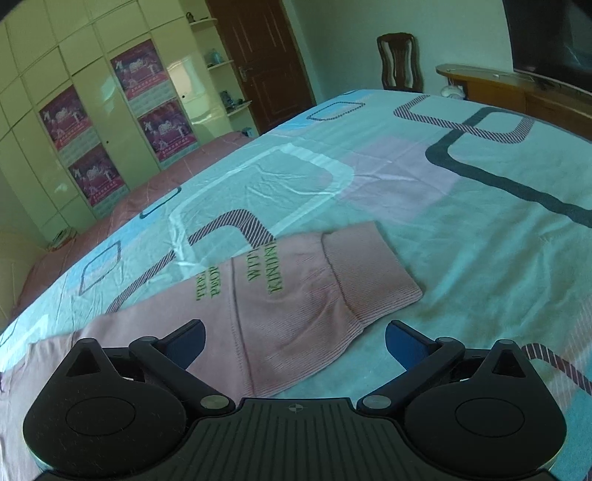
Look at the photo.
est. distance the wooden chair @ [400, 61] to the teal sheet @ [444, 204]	87 inches
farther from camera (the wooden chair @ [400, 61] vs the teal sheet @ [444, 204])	The wooden chair
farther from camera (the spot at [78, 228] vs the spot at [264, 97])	The spot at [264, 97]
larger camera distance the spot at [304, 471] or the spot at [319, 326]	The spot at [319, 326]
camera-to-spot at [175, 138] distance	82 inches
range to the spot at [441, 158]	10 inches
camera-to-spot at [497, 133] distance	10 inches
